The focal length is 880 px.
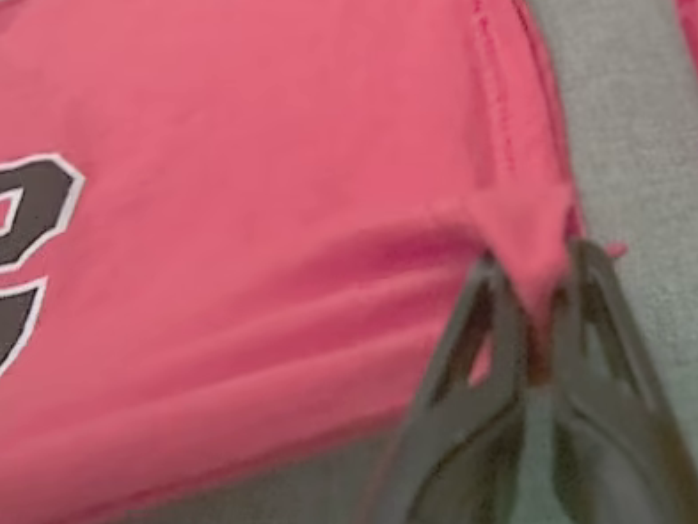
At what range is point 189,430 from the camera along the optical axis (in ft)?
0.503

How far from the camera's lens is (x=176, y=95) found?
28.2 centimetres

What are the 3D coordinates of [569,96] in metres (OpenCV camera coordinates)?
(0.060, -0.046, 0.234)

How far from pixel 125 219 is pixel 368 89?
73mm

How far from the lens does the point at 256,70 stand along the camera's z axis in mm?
278

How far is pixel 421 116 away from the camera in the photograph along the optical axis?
232mm

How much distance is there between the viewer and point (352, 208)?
0.698 feet

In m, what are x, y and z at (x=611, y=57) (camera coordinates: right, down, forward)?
(0.074, -0.059, 0.239)

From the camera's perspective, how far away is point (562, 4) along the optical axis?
0.262m

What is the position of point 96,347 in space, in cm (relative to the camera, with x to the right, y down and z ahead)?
(-5.4, 1.8, 20.8)

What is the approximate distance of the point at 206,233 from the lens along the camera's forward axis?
0.758ft

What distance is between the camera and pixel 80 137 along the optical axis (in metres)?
0.281

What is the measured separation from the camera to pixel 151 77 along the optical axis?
294mm
